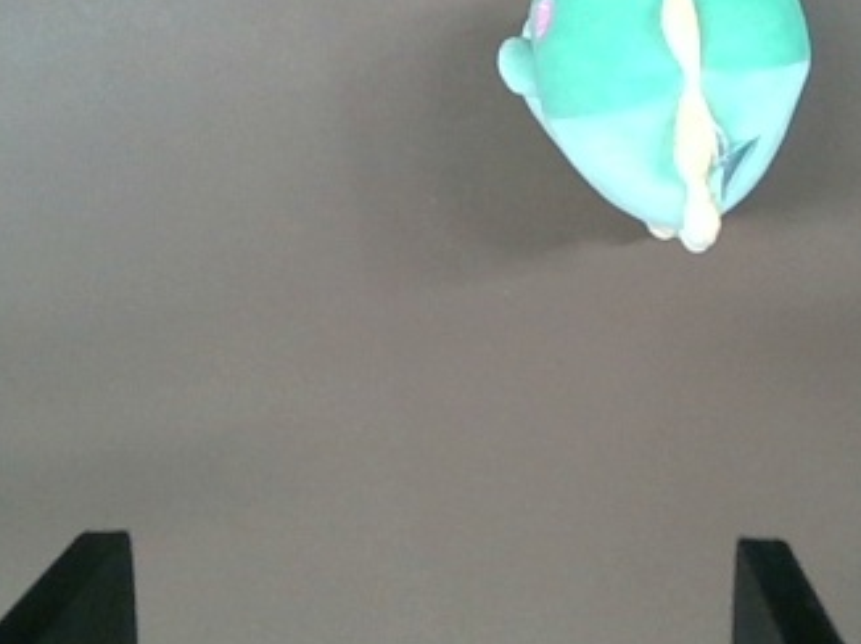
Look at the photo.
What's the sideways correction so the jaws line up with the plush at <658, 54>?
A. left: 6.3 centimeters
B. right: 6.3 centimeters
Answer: B
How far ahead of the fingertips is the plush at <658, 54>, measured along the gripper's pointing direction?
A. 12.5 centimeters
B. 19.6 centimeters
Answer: B
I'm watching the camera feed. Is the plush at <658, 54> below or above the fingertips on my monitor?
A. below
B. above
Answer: B
